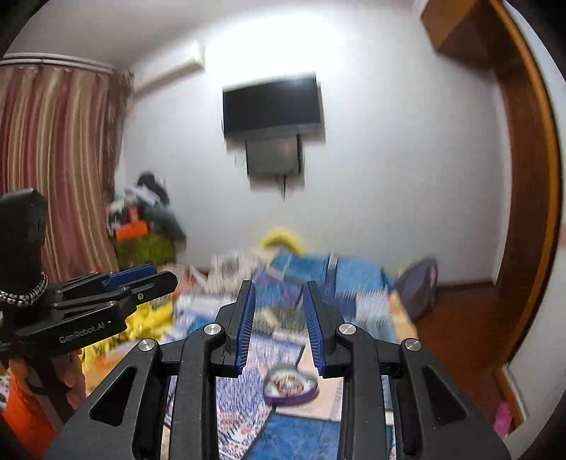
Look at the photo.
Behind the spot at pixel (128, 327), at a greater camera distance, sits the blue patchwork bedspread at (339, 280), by twenty-four centimetres.
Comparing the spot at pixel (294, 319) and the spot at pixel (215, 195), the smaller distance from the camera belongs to the spot at pixel (294, 319).
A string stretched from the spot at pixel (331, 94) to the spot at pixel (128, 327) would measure one hundred seventy-nine centimetres.
